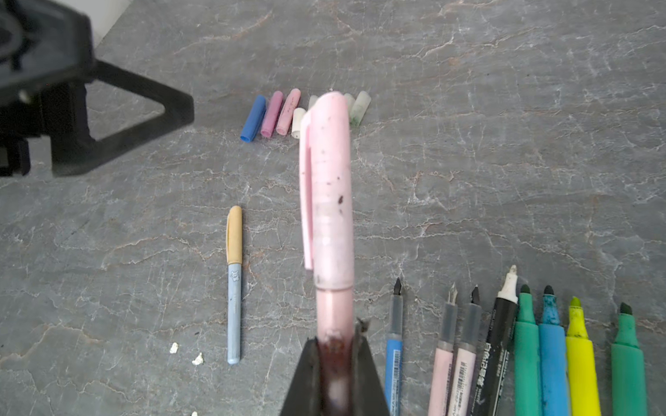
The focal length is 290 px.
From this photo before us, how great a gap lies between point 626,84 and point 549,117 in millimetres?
72

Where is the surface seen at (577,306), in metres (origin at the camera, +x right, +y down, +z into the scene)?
(0.169, 0.063, 0.204)

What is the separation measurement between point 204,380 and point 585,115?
1.324 feet

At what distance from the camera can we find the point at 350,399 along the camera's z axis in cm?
7.7

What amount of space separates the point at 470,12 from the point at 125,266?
19.12 inches

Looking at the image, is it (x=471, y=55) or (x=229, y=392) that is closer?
(x=229, y=392)

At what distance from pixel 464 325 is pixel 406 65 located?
263mm

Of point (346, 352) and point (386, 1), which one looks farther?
point (386, 1)

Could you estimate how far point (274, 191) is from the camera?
314 mm

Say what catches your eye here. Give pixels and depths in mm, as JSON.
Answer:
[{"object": "capped pink pen", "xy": [329, 194], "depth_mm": 90}]

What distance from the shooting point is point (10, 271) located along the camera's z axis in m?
0.374

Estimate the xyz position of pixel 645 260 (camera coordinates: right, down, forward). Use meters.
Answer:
(0.225, 0.035, 0.210)

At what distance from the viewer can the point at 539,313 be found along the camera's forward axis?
0.216 metres

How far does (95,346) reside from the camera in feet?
0.996

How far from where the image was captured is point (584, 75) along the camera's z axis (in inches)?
10.67

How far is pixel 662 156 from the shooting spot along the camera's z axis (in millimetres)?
230

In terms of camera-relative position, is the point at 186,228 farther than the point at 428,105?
Yes

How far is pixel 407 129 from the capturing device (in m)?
0.300
